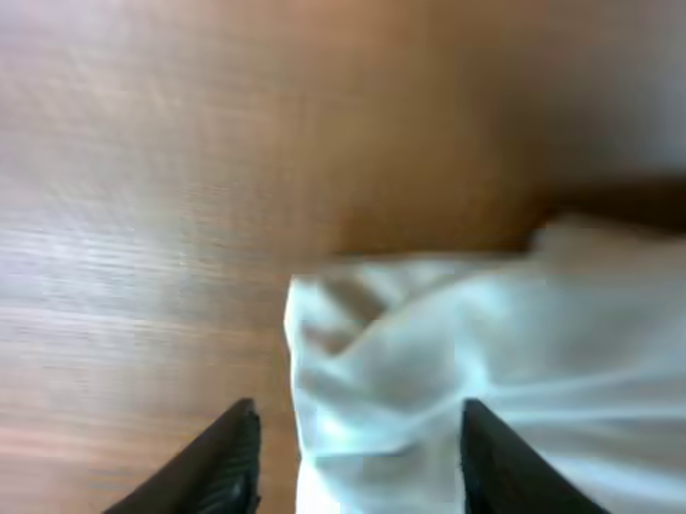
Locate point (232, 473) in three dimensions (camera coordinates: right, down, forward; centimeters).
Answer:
(-1.8, 3.6, 7.7)

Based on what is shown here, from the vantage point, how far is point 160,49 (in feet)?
0.311

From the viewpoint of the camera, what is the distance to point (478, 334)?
0.379ft

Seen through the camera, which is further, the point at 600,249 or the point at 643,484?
the point at 643,484

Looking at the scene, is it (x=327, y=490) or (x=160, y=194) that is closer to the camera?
(x=160, y=194)

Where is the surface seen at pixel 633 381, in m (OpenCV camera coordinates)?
(0.076, 0.033, 0.117)

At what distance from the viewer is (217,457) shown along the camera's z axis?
0.232 feet

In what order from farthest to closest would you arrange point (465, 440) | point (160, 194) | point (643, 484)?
point (643, 484), point (160, 194), point (465, 440)

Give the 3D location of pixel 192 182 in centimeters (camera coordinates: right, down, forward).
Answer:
(-3.5, -1.7, 10.9)

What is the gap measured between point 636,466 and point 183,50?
0.159 meters

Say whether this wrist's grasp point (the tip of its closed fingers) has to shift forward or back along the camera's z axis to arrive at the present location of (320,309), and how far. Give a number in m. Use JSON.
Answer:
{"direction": "forward", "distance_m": 0.025}

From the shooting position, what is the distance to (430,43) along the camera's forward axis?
94 mm

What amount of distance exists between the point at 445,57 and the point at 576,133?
0.117 feet

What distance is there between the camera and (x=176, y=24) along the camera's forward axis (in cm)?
9.3

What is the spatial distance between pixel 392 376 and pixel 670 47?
9.9 cm

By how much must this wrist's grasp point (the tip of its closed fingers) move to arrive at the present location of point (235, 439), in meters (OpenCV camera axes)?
(-0.021, -0.004, -0.017)

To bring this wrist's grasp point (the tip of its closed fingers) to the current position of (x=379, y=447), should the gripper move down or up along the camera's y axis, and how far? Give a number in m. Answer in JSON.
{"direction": "down", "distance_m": 0.021}

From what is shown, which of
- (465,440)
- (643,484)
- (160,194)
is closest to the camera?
(465,440)

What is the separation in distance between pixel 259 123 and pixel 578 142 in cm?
7.2

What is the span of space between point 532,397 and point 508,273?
0.121ft

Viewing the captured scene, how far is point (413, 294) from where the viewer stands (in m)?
0.115

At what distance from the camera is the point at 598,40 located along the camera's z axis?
3.68 inches

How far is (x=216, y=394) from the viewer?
0.143 metres

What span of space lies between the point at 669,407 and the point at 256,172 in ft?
0.408

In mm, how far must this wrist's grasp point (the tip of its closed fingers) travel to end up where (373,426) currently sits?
36

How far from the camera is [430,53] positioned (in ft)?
0.312

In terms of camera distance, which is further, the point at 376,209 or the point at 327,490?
the point at 327,490
